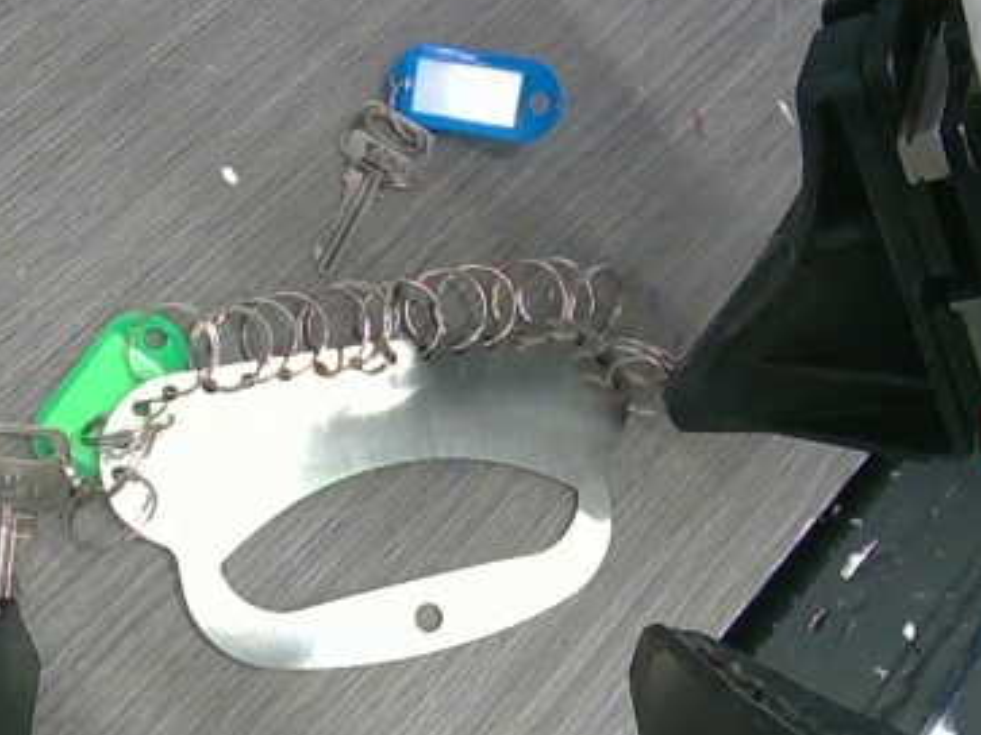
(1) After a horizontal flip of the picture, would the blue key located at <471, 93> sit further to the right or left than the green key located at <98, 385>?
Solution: left
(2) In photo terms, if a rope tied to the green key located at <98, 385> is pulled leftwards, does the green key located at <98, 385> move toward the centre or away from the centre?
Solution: away from the centre
